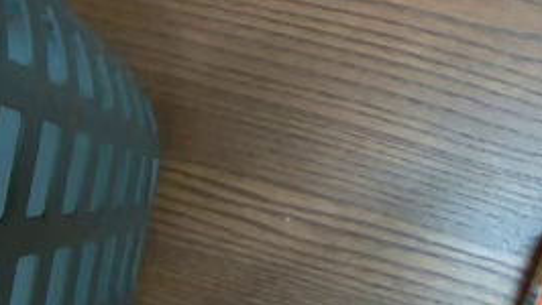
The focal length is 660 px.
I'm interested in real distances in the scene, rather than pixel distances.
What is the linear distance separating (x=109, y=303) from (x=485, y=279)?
0.177m

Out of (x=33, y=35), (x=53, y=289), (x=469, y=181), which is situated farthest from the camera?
(x=469, y=181)

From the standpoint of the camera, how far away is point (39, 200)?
0.611 feet

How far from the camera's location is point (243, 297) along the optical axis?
334mm

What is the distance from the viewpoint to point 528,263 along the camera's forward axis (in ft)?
1.026

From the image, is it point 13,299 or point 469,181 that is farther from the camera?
point 469,181

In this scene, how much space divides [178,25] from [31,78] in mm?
186

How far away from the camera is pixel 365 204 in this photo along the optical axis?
0.328 meters

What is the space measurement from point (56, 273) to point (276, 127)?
0.156 metres

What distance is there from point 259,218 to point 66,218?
140 mm

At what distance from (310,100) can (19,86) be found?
190mm

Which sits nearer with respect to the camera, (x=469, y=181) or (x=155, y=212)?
(x=469, y=181)

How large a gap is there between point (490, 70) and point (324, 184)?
0.100m

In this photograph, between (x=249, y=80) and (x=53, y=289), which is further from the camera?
(x=249, y=80)

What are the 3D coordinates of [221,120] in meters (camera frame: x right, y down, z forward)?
(-0.024, -0.015, 0.343)

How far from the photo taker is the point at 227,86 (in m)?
0.344

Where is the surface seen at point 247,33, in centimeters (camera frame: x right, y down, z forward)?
(-1.0, -6.0, 34.5)

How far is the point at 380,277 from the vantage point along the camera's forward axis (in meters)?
0.324

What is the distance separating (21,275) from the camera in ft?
0.592

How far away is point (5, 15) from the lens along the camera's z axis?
0.516 ft

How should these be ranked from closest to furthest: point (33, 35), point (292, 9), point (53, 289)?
point (33, 35)
point (53, 289)
point (292, 9)

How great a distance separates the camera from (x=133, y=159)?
29.0cm

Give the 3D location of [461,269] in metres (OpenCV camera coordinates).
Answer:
(0.095, 0.058, 0.318)
